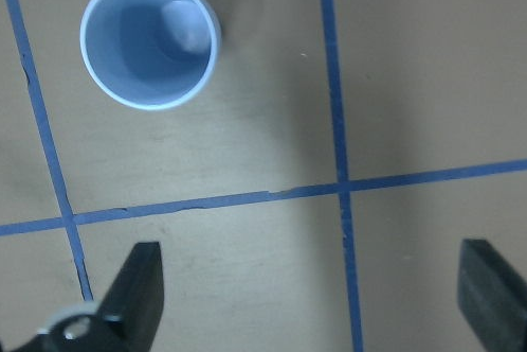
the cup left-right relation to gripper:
Left.
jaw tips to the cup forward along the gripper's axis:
238 millimeters.
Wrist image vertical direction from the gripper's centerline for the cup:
Up.
